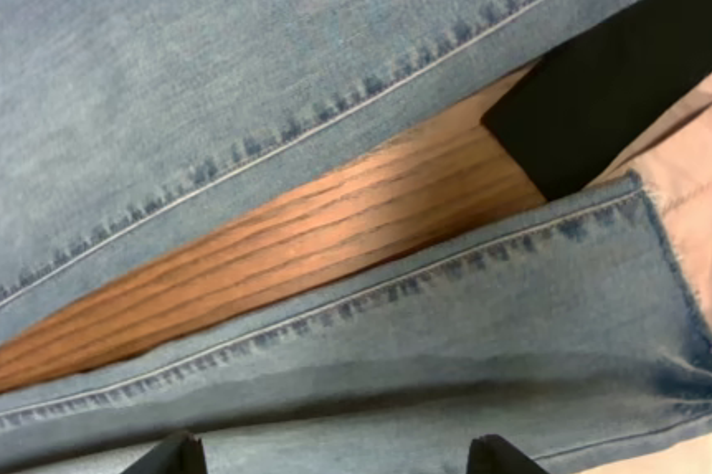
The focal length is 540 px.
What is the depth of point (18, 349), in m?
0.337
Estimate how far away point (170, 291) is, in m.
0.307
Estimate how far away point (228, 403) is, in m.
0.321
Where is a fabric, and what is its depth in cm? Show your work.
Position in the image: (593, 94)
Opposite edges: (614, 17), (683, 93)
Size in pixels = √((683 − 614)² + (93 − 17)²) = 103 px
Physical size ≈ 4.4 cm
Distance = focal length × physical size / size in pixels = 540 × 4.4 / 103 = 23.1 cm
